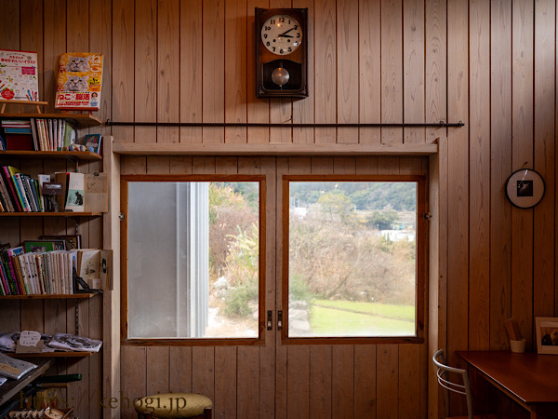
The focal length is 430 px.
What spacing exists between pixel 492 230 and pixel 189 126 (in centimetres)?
195

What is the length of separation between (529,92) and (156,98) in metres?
2.27

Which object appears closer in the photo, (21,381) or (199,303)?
(21,381)

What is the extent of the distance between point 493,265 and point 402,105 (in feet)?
3.68

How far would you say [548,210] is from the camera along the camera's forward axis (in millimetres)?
2635

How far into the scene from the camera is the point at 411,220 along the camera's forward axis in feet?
9.07

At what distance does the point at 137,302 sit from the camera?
2.69 metres

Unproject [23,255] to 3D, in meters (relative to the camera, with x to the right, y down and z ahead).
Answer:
(-1.39, 0.25, 2.35)

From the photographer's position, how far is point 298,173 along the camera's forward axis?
2.71m

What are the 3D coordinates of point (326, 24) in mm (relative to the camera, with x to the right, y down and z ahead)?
(290, -1117, 2607)

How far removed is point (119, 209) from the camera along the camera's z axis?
2.67 metres

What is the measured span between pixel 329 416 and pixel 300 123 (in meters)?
1.83

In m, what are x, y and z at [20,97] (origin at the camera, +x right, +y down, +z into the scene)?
(-1.43, -0.62, 2.38)

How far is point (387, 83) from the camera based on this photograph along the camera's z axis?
2613 millimetres

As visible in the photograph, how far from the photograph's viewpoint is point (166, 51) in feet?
8.46

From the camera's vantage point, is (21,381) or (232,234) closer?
(21,381)

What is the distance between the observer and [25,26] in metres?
2.55

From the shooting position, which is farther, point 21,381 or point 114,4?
point 114,4

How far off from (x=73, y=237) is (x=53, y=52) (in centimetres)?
110

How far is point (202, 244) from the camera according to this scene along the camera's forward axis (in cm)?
272

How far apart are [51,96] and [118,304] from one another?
4.29ft
